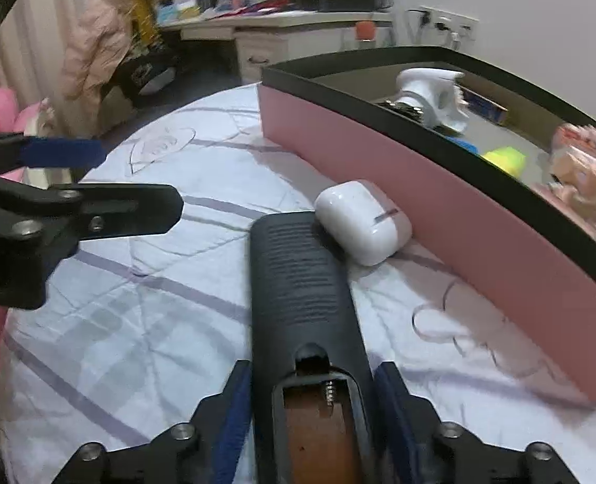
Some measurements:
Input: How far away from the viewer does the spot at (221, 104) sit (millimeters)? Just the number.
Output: 299
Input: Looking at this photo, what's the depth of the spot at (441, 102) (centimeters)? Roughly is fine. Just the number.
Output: 22
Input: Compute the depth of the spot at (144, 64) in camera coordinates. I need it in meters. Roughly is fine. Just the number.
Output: 1.34
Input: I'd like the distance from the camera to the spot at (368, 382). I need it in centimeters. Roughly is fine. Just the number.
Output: 10
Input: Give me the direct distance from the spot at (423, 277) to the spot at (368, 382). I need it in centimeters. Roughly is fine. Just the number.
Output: 6
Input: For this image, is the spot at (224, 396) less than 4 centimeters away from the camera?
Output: No
